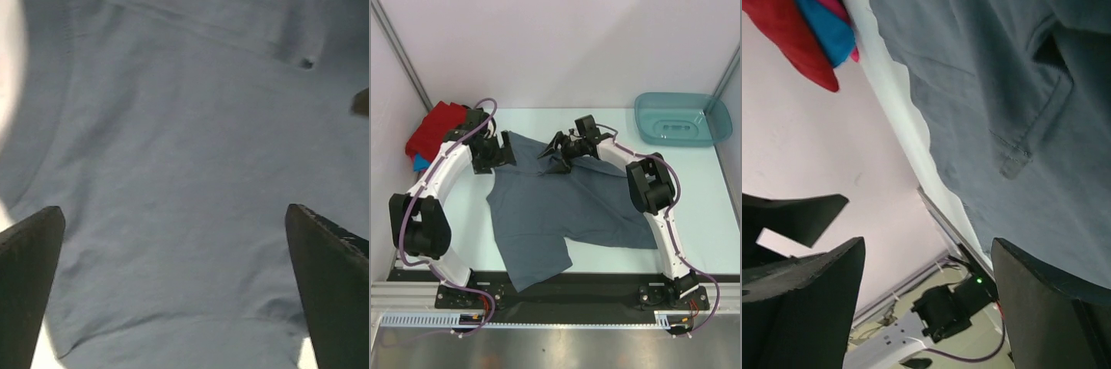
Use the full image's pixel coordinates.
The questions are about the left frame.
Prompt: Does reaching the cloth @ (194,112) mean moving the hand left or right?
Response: That's right.

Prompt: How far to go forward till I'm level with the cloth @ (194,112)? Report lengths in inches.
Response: Around 4.8 inches to go.

